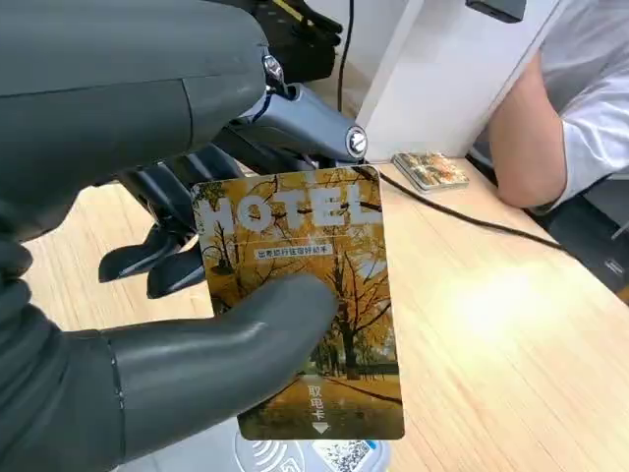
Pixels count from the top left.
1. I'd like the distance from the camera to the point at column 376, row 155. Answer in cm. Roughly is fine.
The point at column 376, row 155 lies at roughly 47 centimeters from the camera.
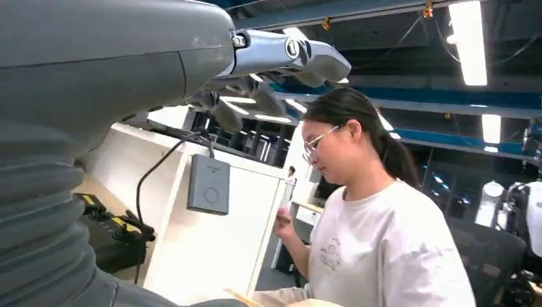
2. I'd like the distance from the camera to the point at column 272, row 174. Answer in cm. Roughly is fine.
The point at column 272, row 174 lies at roughly 47 centimeters from the camera.
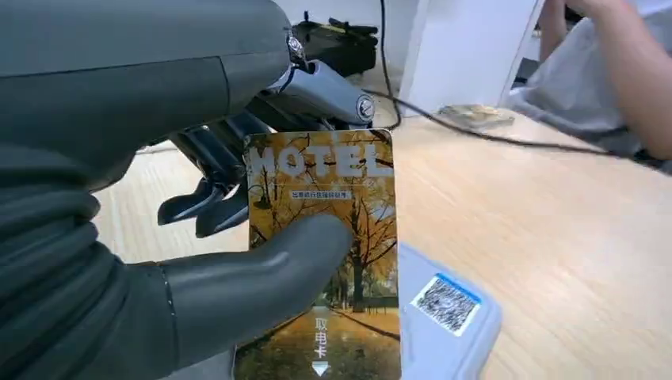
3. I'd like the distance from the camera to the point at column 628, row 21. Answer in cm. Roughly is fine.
The point at column 628, row 21 lies at roughly 40 centimeters from the camera.
